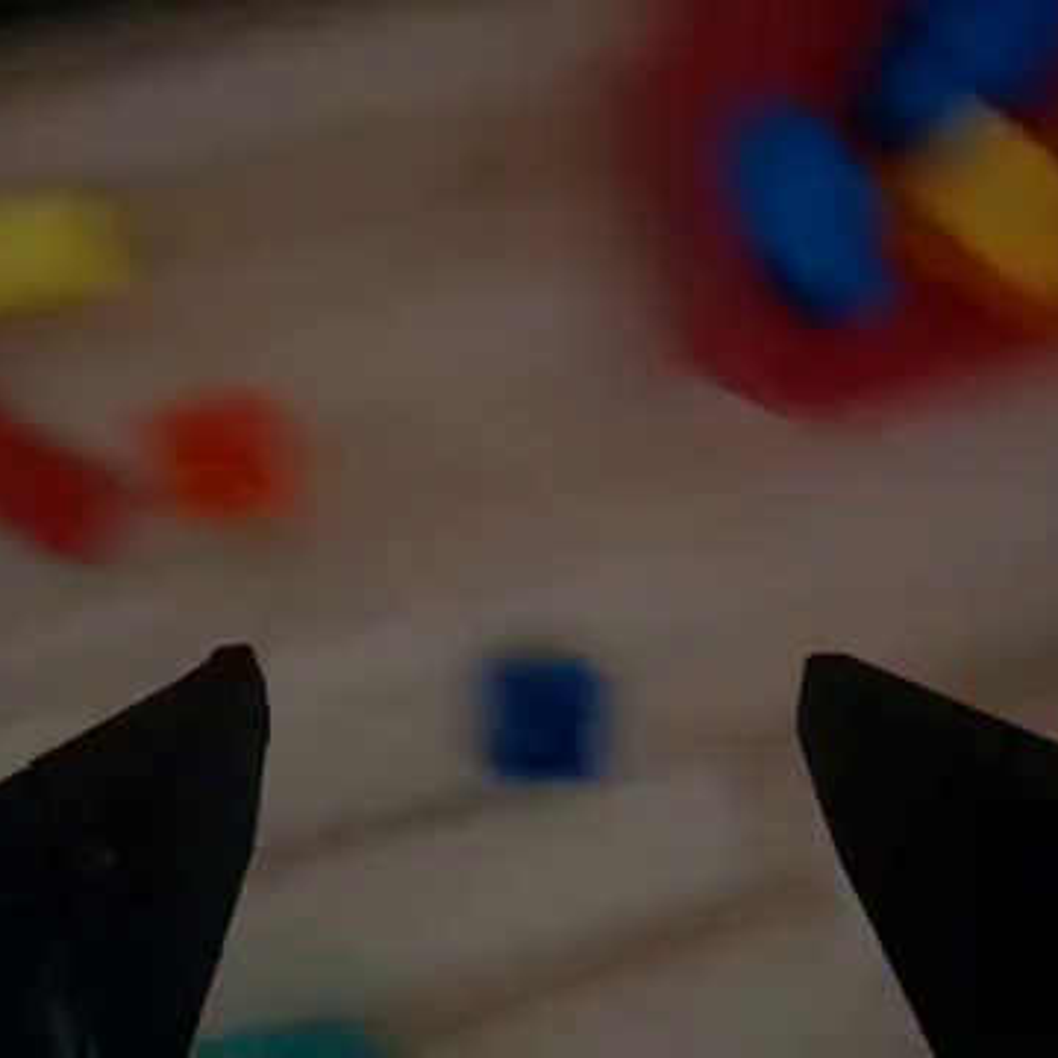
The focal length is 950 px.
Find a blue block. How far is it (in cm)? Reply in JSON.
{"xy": [548, 695], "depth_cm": 27.7}
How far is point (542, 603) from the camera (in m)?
0.286
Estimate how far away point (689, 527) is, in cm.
28.9
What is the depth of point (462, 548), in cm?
28.1
